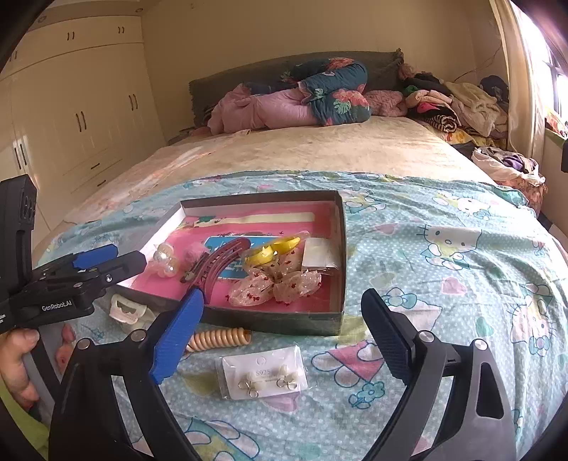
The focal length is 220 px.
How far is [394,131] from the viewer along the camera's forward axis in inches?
33.05

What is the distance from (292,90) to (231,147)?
0.585 meters

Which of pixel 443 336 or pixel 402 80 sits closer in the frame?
pixel 443 336

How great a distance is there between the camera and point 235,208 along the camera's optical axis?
0.383 metres

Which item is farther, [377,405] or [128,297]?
[128,297]

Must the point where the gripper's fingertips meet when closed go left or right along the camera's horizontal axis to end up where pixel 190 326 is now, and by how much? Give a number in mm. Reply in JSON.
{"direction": "left", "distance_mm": 47}

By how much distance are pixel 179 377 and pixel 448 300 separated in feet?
0.905

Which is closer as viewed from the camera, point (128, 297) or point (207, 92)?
point (128, 297)

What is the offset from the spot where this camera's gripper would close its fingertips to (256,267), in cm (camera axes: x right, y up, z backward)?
(-3.0, -0.3, -11.3)

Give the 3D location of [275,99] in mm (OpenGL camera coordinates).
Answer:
(-38, 779, -1100)

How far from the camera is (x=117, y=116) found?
170.2 centimetres

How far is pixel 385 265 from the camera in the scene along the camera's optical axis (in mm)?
230

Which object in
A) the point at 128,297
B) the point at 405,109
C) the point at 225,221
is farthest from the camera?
the point at 405,109

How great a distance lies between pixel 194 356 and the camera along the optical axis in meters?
0.173

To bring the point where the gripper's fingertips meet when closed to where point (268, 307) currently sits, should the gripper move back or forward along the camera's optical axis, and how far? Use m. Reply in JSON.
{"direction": "forward", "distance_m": 0.062}

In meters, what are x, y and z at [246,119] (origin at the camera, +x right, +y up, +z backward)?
(-0.222, 0.706, -1.220)

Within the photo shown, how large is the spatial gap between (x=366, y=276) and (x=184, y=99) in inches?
112.06

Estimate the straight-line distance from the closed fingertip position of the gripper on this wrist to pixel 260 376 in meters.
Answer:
0.079

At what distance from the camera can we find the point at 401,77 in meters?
1.292

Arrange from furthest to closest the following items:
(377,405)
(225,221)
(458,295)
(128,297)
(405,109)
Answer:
(405,109) → (225,221) → (128,297) → (458,295) → (377,405)

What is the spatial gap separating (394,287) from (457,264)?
103 millimetres

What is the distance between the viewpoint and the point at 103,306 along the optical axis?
22.9 cm

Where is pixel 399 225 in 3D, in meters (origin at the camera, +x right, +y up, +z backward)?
(0.159, 0.009, -0.265)

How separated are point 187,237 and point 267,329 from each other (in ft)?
0.777

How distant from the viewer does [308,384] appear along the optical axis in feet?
0.477

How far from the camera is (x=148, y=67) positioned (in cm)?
187.0

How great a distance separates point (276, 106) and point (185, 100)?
70.30 inches
